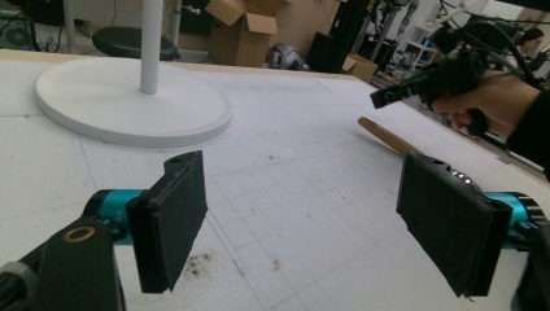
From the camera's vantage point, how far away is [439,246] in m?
0.08

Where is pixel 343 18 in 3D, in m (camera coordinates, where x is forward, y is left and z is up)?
(1.423, -0.345, 0.694)

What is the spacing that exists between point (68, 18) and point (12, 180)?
73.25 inches

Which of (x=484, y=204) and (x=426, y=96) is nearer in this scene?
(x=484, y=204)

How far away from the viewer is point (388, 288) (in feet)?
0.70

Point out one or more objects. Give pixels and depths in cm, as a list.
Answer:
- wooden handle (389, 138): 42.4 cm

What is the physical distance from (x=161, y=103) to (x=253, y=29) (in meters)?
1.92

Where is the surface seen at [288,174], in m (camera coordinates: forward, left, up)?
(0.299, -0.014, -0.020)

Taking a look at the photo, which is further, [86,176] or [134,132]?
[134,132]

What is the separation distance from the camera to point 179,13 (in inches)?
69.69

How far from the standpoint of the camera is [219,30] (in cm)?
232.9

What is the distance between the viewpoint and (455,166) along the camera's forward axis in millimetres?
461

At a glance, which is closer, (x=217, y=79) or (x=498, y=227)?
(x=498, y=227)

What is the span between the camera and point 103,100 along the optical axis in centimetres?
29.6

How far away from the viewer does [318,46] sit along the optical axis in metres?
3.08

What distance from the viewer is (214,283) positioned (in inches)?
6.98

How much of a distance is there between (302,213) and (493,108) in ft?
0.87

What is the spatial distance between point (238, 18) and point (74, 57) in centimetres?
186.9
